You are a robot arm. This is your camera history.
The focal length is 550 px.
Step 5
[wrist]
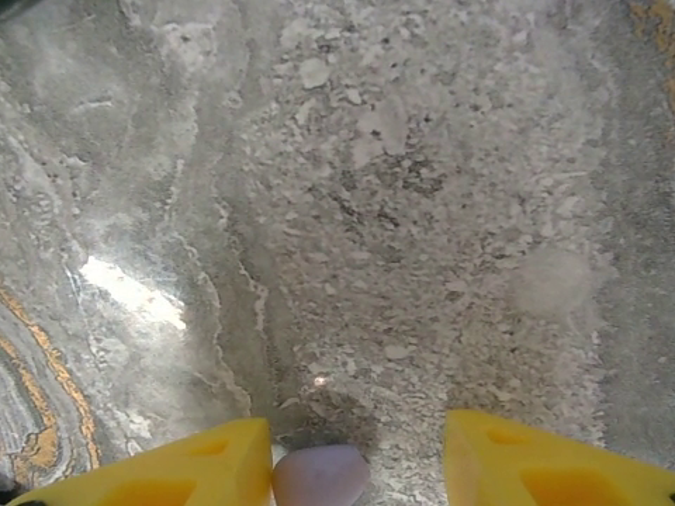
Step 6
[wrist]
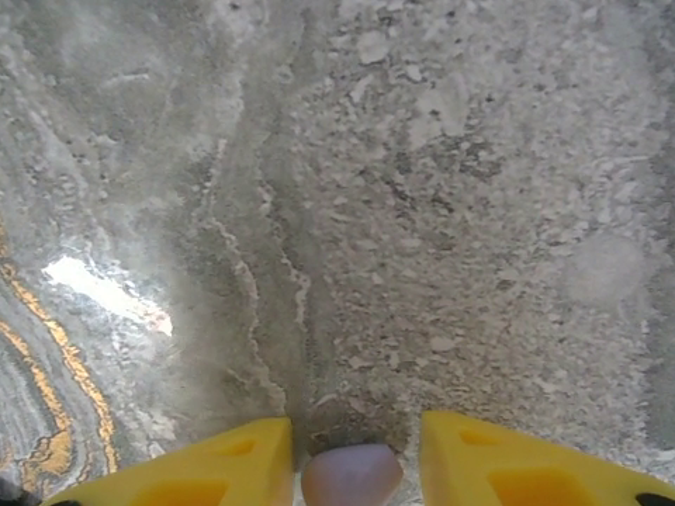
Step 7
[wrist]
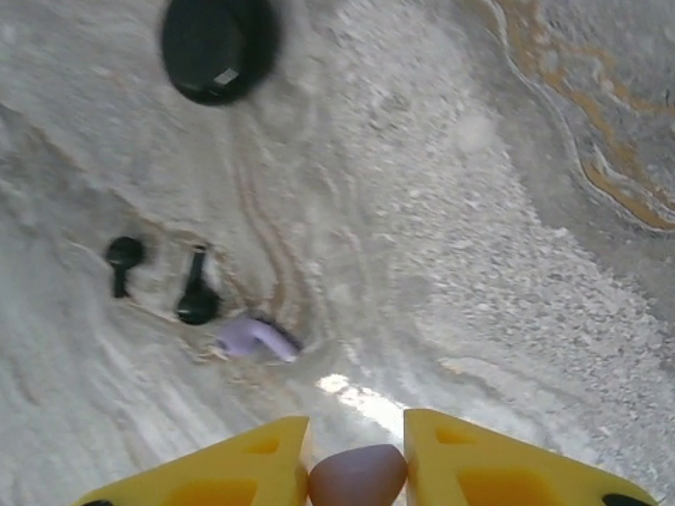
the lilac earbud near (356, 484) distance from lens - 8.9 cm.
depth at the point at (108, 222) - 26.4 cm.
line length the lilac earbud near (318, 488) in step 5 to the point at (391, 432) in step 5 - 1.6 cm.
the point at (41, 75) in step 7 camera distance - 27.9 cm.
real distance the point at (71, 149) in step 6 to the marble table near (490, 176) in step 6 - 5.8 cm.
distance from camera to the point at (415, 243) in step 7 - 18.1 cm.
